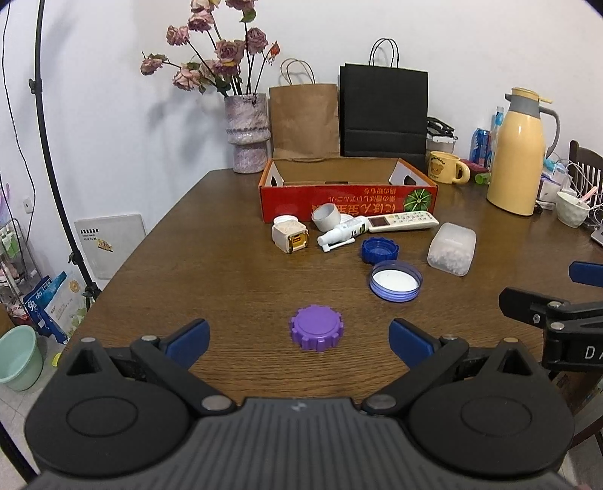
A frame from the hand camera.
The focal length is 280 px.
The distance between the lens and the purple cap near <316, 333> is 10 inches.
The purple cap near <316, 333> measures 2 inches across.
